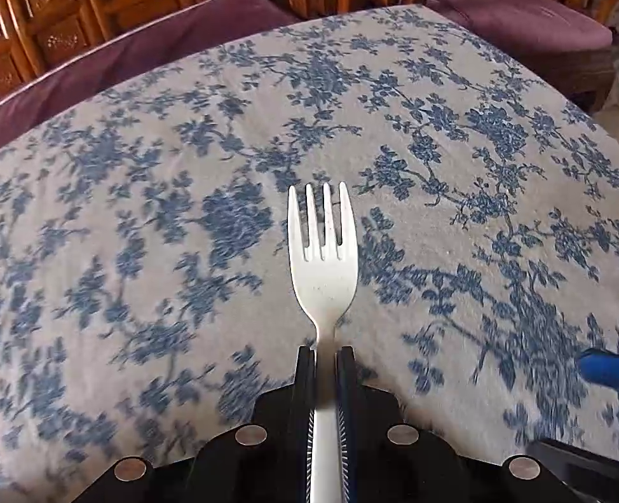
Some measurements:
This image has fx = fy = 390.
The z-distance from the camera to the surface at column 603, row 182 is 258 millimeters.
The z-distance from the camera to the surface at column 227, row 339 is 214 millimeters.
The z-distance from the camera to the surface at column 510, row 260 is 225 millimeters.
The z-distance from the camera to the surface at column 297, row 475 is 73 millimeters.
